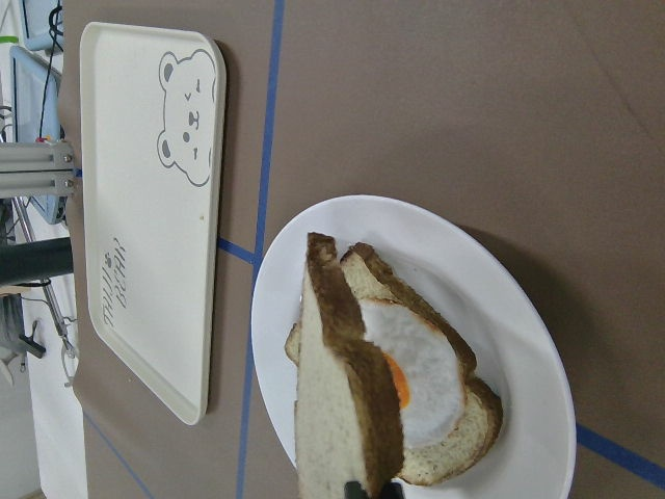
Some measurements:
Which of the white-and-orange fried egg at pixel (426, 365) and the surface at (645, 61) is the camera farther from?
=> white-and-orange fried egg at pixel (426, 365)
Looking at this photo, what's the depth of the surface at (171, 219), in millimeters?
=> 477
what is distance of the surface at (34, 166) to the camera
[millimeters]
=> 588
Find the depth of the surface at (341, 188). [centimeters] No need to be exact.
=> 32
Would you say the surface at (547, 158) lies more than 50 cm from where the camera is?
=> No
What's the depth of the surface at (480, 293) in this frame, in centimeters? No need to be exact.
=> 24
